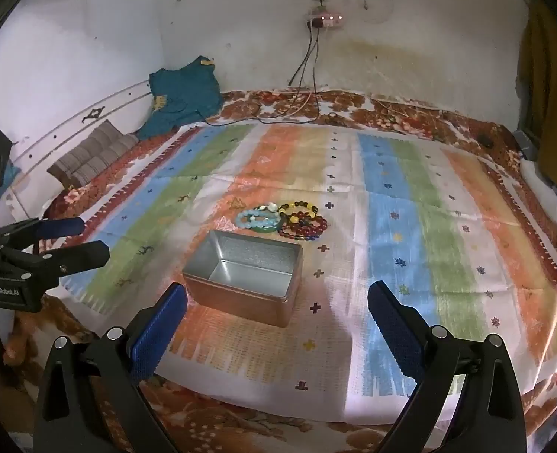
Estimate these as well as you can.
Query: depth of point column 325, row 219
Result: 432 mm
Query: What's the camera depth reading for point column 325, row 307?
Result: 290 mm
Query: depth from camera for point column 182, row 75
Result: 995 mm
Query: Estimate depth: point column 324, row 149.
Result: 648 mm
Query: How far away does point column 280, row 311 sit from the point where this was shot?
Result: 254 mm
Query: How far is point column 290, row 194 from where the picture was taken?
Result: 492 mm
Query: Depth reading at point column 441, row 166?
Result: 578 mm
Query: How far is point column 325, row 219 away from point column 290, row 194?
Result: 105 mm
